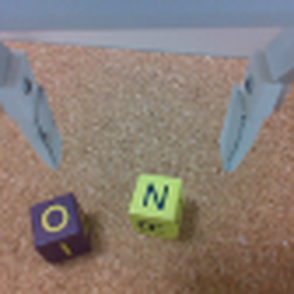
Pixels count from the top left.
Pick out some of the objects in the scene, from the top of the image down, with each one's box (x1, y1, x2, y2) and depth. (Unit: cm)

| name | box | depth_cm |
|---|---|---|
| yellow-green letter cube | [130, 175, 186, 238] | 27.1 |
| purple letter cube | [32, 192, 91, 262] | 26.8 |

